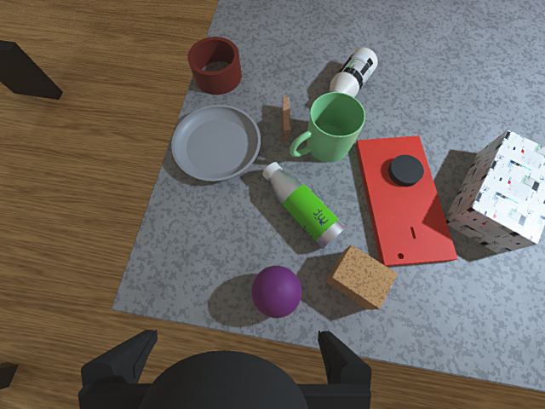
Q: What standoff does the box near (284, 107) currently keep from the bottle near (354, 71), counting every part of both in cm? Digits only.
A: 6.3
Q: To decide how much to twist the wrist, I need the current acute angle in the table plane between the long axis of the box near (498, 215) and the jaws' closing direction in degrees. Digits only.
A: 56
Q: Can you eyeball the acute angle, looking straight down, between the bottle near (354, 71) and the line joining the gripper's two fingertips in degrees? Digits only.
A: 56
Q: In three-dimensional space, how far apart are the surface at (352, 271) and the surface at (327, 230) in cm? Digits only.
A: 6.3
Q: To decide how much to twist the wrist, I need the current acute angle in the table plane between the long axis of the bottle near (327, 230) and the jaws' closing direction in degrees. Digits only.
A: 50
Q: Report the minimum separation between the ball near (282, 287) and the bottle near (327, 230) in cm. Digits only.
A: 5.7
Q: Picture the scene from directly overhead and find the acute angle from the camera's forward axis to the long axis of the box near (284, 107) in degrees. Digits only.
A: 0
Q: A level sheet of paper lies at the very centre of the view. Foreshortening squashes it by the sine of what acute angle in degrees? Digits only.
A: 69
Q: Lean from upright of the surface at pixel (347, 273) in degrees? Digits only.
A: 90
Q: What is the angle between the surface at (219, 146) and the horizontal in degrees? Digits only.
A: 0
